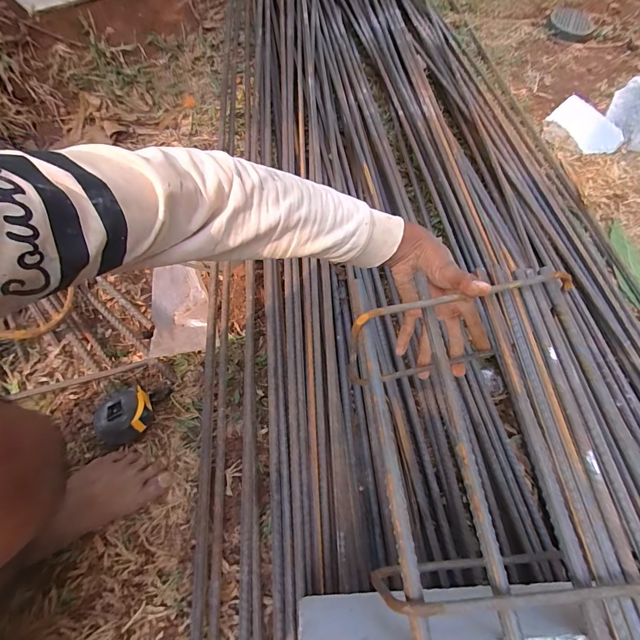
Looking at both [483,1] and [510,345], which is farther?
[483,1]

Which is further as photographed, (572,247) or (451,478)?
(572,247)

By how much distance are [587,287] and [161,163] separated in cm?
76.7

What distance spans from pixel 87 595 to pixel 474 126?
118.3cm

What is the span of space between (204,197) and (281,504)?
40.1 cm

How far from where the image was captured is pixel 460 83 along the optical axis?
1015mm

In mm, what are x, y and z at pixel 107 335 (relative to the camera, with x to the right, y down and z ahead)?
(-405, 29, 680)

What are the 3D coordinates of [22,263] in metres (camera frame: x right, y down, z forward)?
(-0.161, -0.031, 0.193)

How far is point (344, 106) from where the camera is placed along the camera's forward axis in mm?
957

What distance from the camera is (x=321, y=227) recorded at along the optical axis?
355mm

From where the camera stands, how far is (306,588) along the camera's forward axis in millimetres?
431

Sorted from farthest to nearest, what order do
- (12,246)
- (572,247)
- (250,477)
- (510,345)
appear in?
(572,247), (250,477), (510,345), (12,246)

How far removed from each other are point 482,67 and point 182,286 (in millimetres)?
1255

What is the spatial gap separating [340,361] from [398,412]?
0.406ft

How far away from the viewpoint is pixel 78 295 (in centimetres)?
68.8

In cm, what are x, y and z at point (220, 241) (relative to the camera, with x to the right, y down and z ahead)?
(-8.5, -6.8, 30.8)

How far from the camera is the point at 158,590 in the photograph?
1.526 ft

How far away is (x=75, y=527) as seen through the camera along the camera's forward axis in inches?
17.83

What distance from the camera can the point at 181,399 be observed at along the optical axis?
23.44 inches

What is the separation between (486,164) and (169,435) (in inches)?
34.87

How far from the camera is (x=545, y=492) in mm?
295

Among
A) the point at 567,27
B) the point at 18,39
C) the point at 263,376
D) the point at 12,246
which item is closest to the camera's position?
the point at 12,246

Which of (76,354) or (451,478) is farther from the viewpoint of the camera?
(76,354)
